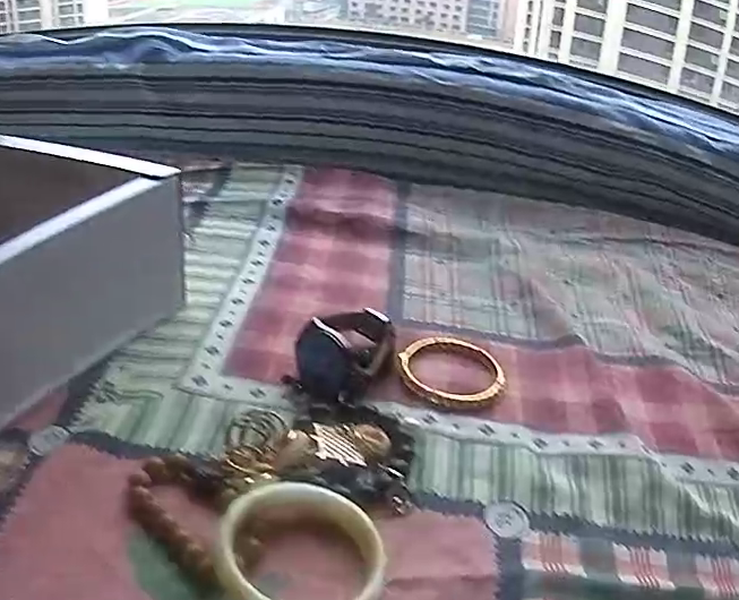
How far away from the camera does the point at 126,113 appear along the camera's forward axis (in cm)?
69.9

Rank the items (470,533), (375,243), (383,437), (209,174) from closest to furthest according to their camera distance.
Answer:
(470,533)
(383,437)
(375,243)
(209,174)

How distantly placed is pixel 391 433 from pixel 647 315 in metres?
0.273

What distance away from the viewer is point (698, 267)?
0.610m

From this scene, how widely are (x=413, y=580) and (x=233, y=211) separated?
39.4 centimetres

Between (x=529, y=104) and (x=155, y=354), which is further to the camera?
(x=529, y=104)

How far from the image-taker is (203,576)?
0.892ft

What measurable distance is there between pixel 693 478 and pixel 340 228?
34.5 centimetres

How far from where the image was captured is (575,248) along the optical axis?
60.6 centimetres

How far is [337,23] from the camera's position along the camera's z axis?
80.5 cm

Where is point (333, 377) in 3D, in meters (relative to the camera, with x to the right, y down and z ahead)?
(-0.020, 0.043, 0.384)

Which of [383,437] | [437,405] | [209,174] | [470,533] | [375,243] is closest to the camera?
[470,533]

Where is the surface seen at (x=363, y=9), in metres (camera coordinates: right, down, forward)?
(0.005, -0.355, 0.794)

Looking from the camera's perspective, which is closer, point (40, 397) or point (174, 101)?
point (40, 397)

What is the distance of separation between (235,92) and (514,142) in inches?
10.99

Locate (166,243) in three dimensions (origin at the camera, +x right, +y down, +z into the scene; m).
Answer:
(-0.126, -0.038, 0.428)

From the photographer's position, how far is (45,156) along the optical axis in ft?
1.454

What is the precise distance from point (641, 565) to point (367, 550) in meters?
0.141

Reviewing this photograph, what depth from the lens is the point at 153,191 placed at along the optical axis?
1.310 ft

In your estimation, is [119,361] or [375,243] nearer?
[119,361]

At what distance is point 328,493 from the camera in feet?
1.013

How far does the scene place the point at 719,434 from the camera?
403 mm

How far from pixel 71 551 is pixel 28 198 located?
0.298 m
